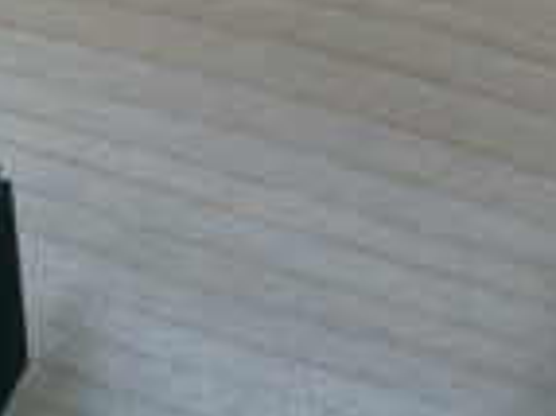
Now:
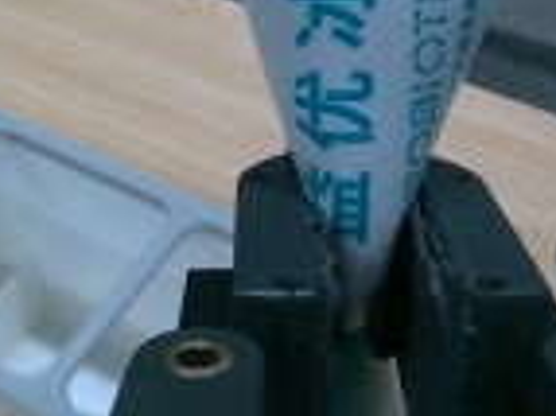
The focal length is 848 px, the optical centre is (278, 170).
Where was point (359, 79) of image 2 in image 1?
moved
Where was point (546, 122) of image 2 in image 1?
out of view
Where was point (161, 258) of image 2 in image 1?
out of view
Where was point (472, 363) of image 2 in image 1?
on the gripper
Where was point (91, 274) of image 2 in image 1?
out of view
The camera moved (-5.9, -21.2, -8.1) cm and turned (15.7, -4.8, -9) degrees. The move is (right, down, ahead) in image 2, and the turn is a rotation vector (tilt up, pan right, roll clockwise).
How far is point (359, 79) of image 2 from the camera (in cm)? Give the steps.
Match in image 1: it moved, so can't triangulate
Estimated depth ≈ 7.6 cm
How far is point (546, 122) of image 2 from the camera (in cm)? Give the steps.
Match in image 1: out of view, so can't triangulate
Estimated depth ≈ 44.5 cm
